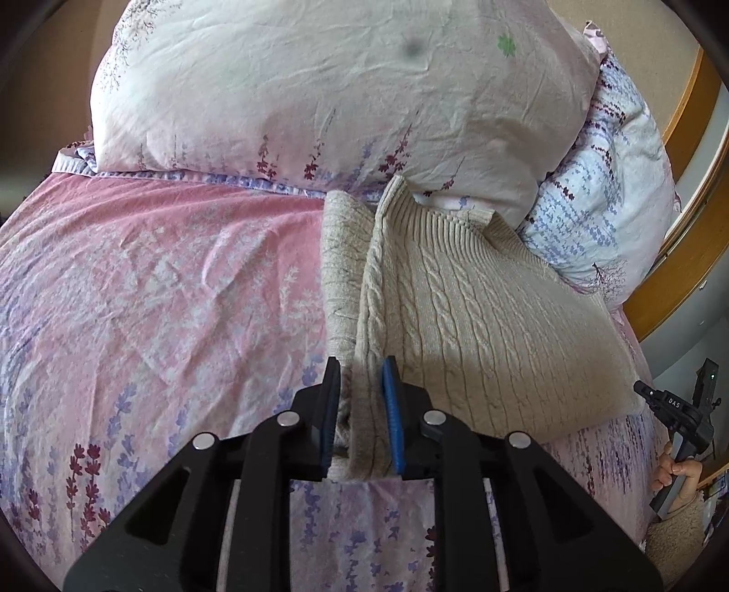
real distance pixel (325, 186) to pixel (563, 287) (cm) = 35
pixel (344, 125) → pixel (410, 434) length (cm) = 19
estimated depth of pixel (312, 145) (cm) = 18
pixel (457, 160) observed depth (cm) = 21
pixel (434, 113) camera distance (cm) = 17
